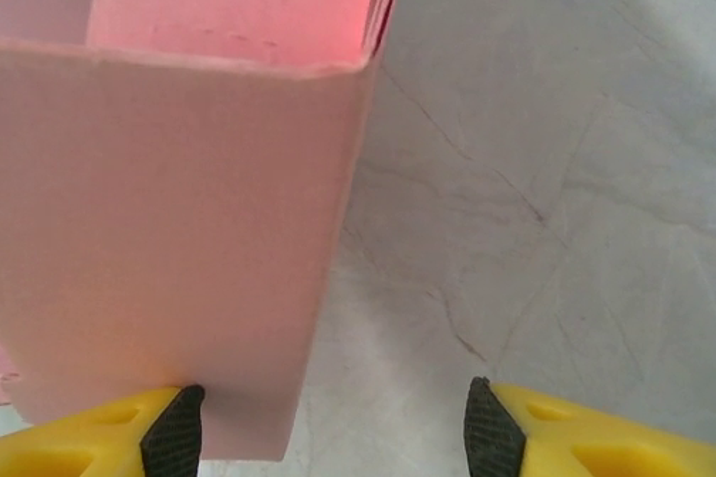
What's the vertical misalignment between the gripper heading and the pink paper box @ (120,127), seen in the wrist cam?
(A) 54 mm down
(B) 54 mm up
B
In image terms, is the pink paper box left of the end effector?
(A) No
(B) Yes
B
